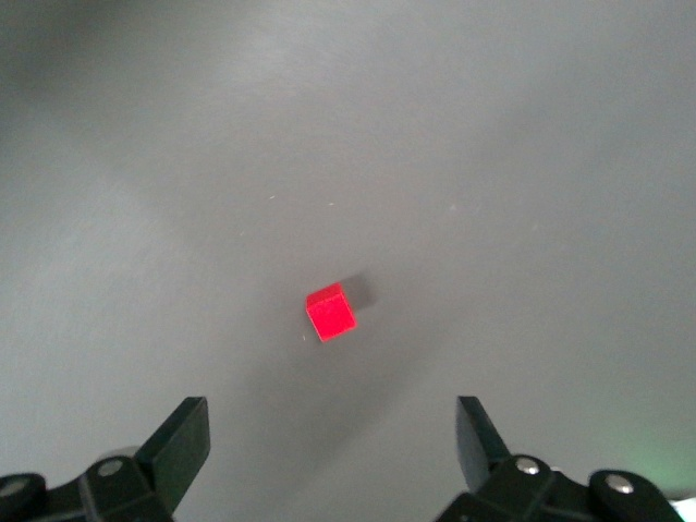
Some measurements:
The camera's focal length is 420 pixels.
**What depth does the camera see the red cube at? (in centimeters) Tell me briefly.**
Estimated at 38.3 cm.

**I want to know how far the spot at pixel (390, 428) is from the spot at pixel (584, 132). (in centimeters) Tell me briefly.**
Roughly 36.2 cm in a straight line.

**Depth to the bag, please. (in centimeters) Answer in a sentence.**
I can't tell, because I don't see any bag.

